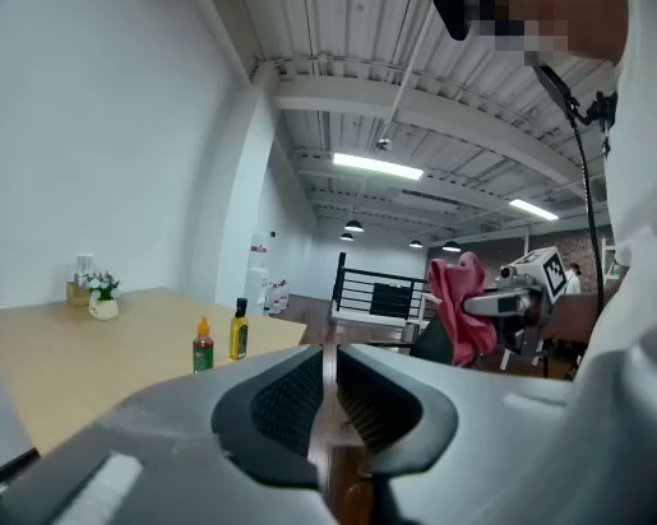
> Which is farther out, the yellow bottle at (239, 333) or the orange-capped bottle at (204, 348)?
yellow bottle
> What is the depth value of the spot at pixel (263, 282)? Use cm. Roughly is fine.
222
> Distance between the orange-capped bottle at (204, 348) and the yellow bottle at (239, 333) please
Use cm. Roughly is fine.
14
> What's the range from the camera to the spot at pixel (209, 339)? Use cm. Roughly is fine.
43
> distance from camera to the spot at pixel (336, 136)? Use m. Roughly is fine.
2.56
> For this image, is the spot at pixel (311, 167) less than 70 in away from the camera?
no
